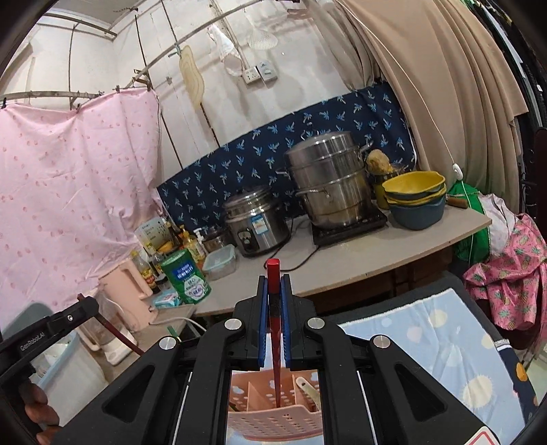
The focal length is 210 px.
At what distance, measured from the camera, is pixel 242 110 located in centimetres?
104.4

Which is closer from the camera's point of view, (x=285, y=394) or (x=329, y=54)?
(x=285, y=394)

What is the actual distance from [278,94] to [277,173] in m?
0.46

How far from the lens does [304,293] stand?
0.56 meters

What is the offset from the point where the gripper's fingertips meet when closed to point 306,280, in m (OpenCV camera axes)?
(0.091, 0.112, 0.480)

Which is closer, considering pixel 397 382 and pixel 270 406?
pixel 397 382

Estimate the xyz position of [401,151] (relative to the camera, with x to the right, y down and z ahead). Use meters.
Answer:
(0.585, -0.362, 0.807)

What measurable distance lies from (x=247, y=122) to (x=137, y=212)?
31.24 inches

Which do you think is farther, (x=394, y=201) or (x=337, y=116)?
(x=337, y=116)

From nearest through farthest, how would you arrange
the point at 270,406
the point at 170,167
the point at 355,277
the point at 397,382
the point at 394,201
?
the point at 397,382, the point at 270,406, the point at 355,277, the point at 394,201, the point at 170,167

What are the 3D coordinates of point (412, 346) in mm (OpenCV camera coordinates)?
(256, 216, 287)

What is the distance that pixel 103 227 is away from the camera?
2.426 ft

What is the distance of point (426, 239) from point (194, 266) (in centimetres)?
78.2

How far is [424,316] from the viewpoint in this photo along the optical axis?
1.092 ft

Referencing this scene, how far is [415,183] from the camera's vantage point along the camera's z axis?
2.138 feet

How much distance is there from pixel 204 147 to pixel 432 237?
3.947ft

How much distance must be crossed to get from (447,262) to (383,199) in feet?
1.23

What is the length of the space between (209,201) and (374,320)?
1033 mm

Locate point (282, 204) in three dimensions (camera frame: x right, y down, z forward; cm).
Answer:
(4.3, -13.5, 111.8)

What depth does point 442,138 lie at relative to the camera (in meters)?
0.68

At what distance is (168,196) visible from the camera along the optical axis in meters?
1.18

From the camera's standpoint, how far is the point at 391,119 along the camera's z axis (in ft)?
2.59

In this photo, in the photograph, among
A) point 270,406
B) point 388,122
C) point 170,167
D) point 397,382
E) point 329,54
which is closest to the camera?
point 397,382

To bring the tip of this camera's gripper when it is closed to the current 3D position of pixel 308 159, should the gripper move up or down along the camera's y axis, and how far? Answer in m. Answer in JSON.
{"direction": "up", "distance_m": 0.268}

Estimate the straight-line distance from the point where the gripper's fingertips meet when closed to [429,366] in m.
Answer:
0.34

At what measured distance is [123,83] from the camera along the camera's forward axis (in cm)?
84.7

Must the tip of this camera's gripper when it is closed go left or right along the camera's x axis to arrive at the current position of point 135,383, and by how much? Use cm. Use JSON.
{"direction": "left", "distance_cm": 4.4}
